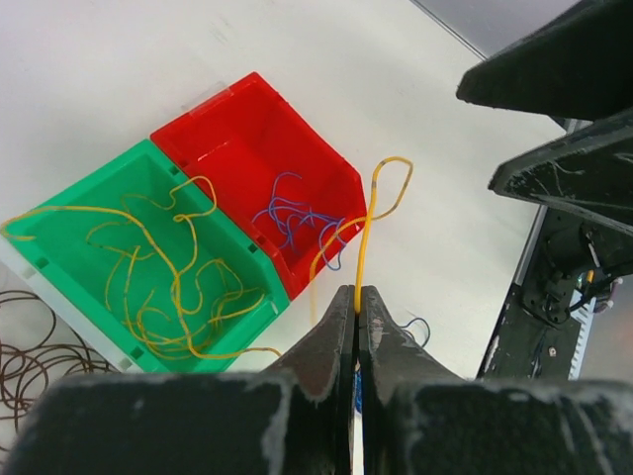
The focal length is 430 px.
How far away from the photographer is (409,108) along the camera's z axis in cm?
55.5

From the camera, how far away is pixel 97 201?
1.164 feet

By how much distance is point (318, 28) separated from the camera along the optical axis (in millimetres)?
550

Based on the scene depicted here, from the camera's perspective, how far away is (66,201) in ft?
1.07

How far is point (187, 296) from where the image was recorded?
0.41 m

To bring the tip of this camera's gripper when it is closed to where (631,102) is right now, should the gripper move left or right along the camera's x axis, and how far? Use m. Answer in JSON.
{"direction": "right", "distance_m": 0.123}

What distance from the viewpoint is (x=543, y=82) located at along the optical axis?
167 mm

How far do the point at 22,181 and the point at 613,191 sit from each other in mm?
442

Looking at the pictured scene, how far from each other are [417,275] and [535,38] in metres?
0.35

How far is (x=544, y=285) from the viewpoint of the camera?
0.52 meters

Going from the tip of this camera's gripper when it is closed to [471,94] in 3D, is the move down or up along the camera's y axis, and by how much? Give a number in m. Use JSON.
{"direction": "up", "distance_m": 0.078}

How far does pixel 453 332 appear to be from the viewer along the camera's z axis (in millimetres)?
473

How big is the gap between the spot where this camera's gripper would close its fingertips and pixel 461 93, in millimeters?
94

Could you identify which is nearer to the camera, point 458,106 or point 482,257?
point 482,257

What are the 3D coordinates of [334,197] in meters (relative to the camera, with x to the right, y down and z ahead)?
(0.020, -0.041, 0.435)

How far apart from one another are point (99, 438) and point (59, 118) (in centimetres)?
46.7

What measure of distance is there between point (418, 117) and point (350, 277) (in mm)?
245

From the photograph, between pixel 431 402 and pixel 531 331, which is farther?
pixel 531 331

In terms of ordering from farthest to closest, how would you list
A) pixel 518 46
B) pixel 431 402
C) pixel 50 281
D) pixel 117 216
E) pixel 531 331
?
pixel 531 331
pixel 117 216
pixel 50 281
pixel 518 46
pixel 431 402

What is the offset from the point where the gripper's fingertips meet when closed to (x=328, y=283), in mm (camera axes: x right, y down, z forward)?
(-1, 29, 299)

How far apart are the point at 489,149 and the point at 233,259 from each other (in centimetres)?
39.2

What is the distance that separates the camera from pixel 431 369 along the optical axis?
2.89 inches

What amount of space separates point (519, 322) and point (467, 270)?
0.299 feet

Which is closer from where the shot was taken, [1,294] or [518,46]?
[518,46]

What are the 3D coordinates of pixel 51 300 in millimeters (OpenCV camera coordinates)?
(-176, 42, 306)

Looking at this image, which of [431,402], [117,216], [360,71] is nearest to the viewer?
[431,402]

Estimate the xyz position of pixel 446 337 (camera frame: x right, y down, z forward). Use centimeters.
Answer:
(14.7, 11.3, 46.8)
